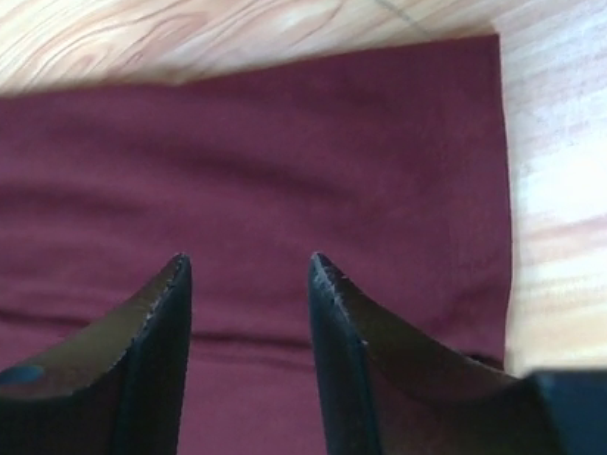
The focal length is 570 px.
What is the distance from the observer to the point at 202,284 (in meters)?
0.252

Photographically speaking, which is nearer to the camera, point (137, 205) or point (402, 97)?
point (402, 97)

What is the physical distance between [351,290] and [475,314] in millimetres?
122

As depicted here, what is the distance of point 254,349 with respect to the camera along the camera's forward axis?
10.22 inches

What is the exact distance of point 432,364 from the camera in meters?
0.083

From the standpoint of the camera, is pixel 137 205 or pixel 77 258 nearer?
pixel 137 205

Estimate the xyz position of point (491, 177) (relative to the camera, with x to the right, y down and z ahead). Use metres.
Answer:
(0.065, -0.018, 0.203)

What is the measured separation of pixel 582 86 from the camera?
7.24 inches

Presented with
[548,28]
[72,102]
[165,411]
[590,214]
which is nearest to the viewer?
[165,411]

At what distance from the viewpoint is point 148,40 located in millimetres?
213

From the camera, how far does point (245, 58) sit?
0.679ft

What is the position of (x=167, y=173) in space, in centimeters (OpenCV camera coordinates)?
(-5.7, -2.3, 23.5)

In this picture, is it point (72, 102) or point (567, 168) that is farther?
point (72, 102)

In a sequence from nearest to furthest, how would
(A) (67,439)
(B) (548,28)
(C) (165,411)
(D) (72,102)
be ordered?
(A) (67,439)
(C) (165,411)
(B) (548,28)
(D) (72,102)

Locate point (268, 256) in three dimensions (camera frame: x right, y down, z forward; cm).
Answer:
(-1.5, 1.2, 23.8)

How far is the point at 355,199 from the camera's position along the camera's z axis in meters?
0.219

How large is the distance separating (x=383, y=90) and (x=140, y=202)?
0.376 ft

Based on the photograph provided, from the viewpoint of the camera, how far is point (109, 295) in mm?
270

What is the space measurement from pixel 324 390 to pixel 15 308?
22.7 cm

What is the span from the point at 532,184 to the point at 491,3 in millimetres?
62

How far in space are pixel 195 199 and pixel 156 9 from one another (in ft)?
0.253

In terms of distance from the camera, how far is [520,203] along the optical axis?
0.670 ft

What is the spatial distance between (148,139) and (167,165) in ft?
0.044
